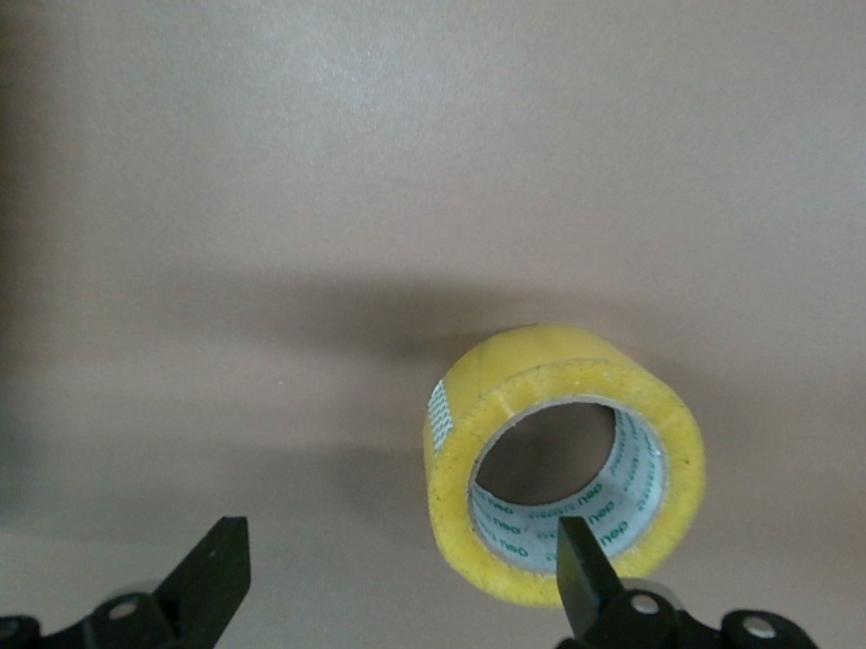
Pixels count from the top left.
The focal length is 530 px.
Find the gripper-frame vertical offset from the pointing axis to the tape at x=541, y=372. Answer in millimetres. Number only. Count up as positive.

45

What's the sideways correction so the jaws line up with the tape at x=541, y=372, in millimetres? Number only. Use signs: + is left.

-48

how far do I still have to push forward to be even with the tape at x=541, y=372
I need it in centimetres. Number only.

3.0

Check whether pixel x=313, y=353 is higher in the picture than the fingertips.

yes

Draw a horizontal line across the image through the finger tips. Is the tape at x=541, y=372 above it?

yes

